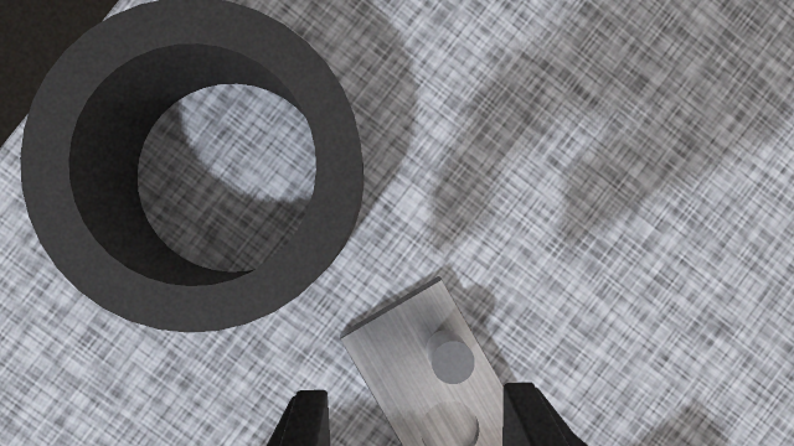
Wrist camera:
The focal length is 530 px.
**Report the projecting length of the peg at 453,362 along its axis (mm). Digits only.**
20

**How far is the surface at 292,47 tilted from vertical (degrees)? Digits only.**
90

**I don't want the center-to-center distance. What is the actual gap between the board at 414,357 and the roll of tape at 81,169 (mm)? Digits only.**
24

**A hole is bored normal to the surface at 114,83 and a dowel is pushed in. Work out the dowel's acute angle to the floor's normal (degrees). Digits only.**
90

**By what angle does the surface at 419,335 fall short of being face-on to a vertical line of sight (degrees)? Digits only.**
0

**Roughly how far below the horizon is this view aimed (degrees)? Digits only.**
87

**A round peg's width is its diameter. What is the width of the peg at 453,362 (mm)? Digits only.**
15

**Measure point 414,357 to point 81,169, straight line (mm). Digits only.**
134

